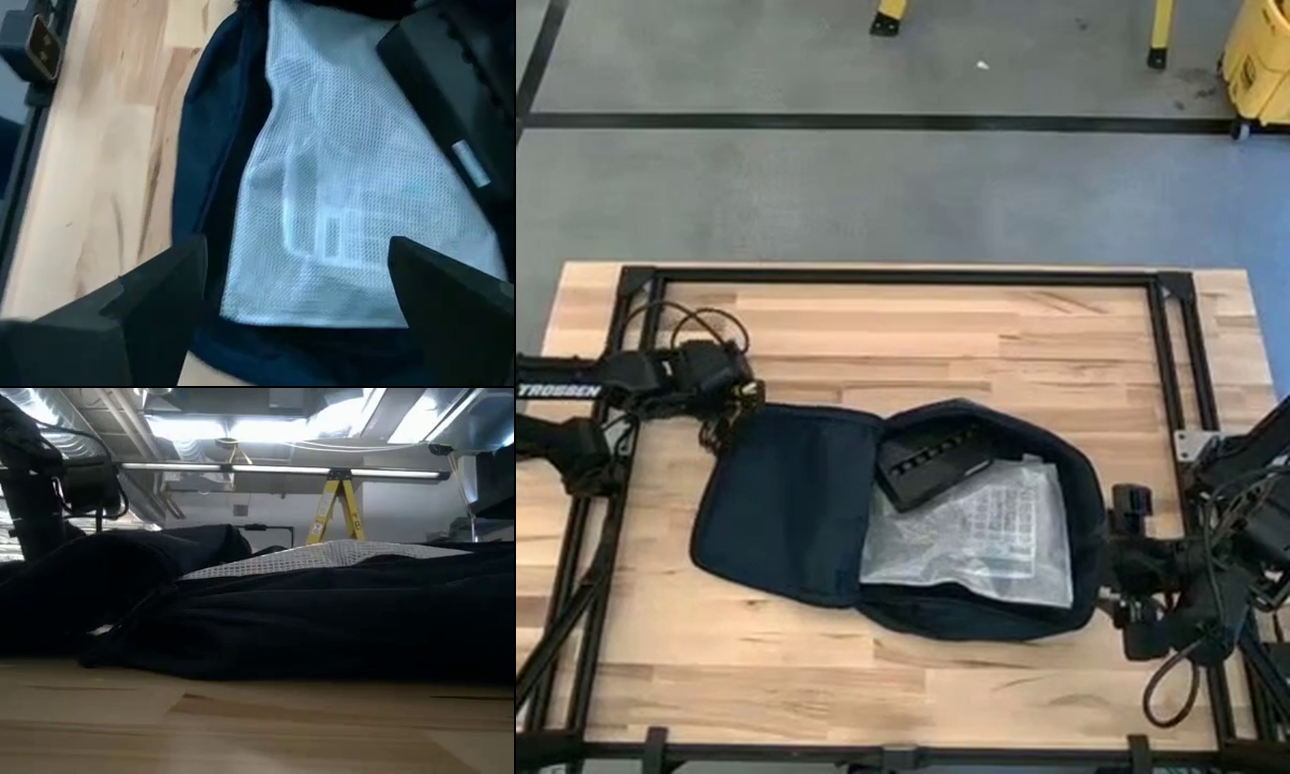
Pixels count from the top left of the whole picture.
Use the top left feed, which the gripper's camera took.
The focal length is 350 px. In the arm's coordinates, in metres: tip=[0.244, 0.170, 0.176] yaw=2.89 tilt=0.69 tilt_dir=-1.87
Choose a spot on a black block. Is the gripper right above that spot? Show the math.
Black block: at (463, 97)
Spot straight below the gripper: (278, 283)
Gap right in the image ≈ 0.142 m
Gap up in the image ≈ 0.141 m
Image right, in the arm's axes = (cos(yaw), sin(yaw)) = (cos(2.89), sin(2.89)) = (-0.969, 0.249)
Image up, in the arm's axes = (-sin(yaw), cos(yaw)) = (-0.249, -0.969)
Move = gap right · image right + gap up · image up = 0.142 · (-0.969, 0.249) + 0.141 · (-0.249, -0.969) = (-0.173, -0.101) m
Goal = tip + move = (0.244, 0.170) + (-0.173, -0.101) = (0.071, 0.069) m
Distance to move = √((-0.173)² + (-0.101)²) = 0.200 m
Lined up (within 0.02 m)? 0.200 ≥ 0.02, so no
